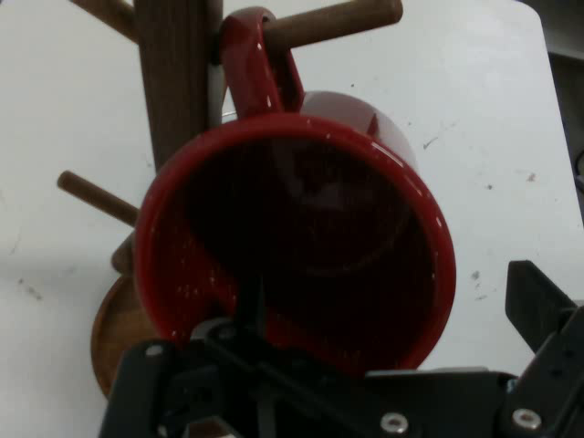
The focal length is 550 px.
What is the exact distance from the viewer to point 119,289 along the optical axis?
15.51 inches

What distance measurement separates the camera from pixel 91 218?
1.443 feet

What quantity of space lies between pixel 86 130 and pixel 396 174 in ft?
1.297

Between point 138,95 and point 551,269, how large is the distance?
0.399 metres

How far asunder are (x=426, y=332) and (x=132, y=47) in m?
0.466

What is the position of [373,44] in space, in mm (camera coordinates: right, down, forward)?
(88, -189, 600)

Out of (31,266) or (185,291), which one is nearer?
(185,291)

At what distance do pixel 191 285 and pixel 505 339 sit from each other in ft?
1.036

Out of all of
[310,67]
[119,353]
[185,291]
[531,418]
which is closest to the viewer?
[531,418]

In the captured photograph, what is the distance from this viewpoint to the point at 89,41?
1.772 ft

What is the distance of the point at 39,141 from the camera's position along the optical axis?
471mm

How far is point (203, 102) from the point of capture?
0.190 metres

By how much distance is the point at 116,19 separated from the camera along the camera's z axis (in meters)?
0.174

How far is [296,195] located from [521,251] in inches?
12.03

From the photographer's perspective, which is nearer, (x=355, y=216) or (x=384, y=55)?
(x=355, y=216)

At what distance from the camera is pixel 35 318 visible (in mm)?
392

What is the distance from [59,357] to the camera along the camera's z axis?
0.379 metres

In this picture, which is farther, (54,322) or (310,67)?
(310,67)

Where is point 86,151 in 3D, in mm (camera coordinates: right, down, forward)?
(-175, -57, 473)

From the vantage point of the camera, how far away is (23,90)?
498 mm

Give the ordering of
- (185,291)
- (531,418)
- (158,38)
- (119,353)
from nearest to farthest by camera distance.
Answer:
1. (531,418)
2. (158,38)
3. (185,291)
4. (119,353)

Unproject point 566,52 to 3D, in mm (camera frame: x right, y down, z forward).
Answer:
(595, -361, 1211)
